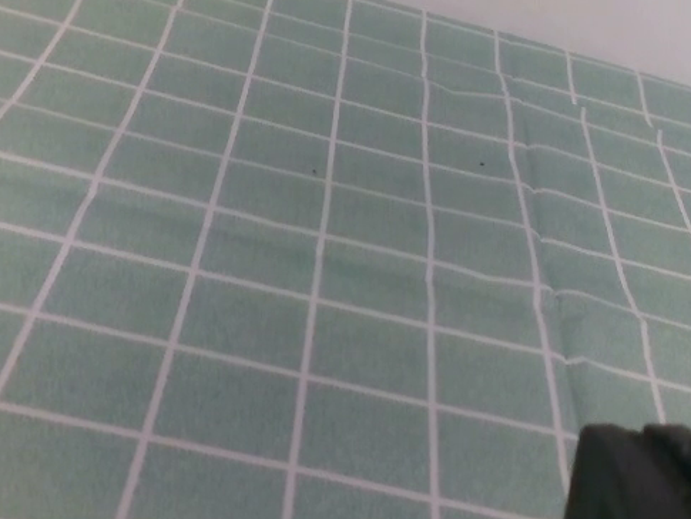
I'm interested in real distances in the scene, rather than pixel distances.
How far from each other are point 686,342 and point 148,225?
0.771 ft

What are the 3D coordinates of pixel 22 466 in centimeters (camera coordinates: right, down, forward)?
(-10.0, 6.4, 26.5)

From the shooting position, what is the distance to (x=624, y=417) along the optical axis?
0.345 m

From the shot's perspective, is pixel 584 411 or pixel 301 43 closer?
pixel 584 411

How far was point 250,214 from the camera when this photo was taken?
0.372m

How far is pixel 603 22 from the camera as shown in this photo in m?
0.556

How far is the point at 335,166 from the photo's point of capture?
0.410 m

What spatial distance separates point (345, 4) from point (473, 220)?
187 millimetres

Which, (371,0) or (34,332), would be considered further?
(371,0)

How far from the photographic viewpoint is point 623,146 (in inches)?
19.20

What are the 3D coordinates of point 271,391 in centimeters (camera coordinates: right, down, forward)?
(-2.6, 4.7, 30.6)

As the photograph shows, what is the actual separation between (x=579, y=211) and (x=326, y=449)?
0.675 ft

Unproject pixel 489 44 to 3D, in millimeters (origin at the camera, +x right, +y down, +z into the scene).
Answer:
(87, -130, 533)

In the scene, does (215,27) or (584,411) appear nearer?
(584,411)

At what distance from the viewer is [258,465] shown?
0.283 meters

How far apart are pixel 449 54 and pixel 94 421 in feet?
1.050

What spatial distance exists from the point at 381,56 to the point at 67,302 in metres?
0.251

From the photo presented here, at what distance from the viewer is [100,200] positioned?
358mm

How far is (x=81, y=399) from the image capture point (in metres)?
0.287

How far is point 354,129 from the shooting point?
437 mm

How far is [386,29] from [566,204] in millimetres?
159
